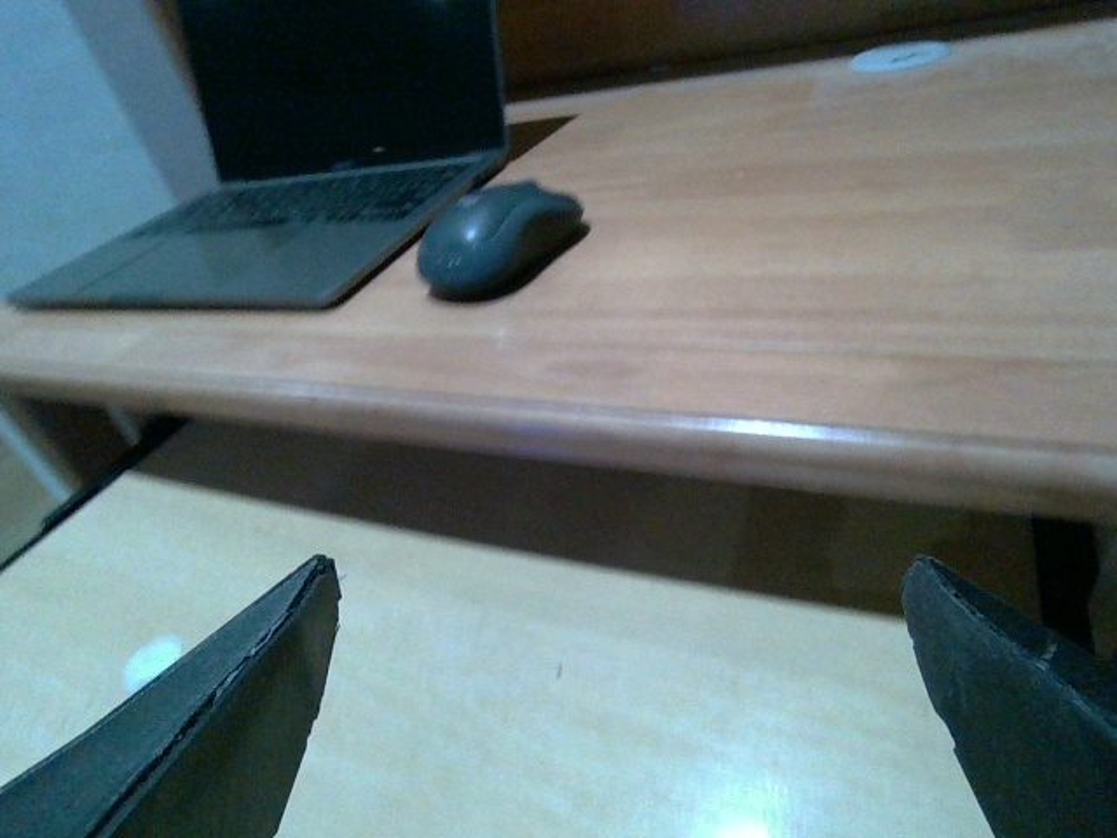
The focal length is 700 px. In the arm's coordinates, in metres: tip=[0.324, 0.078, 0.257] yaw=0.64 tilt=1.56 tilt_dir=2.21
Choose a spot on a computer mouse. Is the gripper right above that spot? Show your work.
Computer mouse: at (491, 243)
Where the gripper would land: (655, 817)
Offset right in the image ≈ -0.042 m
Offset up in the image ≈ 0.245 m
Image right, in the arm's axes = (cos(yaw), sin(yaw)) = (cos(0.64), sin(0.64)) = (0.802, 0.597)
Image up, in the arm's axes = (-sin(yaw), cos(yaw)) = (-0.597, 0.802)
Move = offset right × image right + offset up × image up = -0.042 × (0.802, 0.597) + 0.245 × (-0.597, 0.802) = (-0.180, 0.171) m
Target = tip + move = (0.324, 0.078) + (-0.180, 0.171) = (0.144, 0.249) m
Length of the move = √((-0.180)² + 0.171²) = 0.248 m
Lined up (within 0.02 m)? 0.248 ≥ 0.02, so no
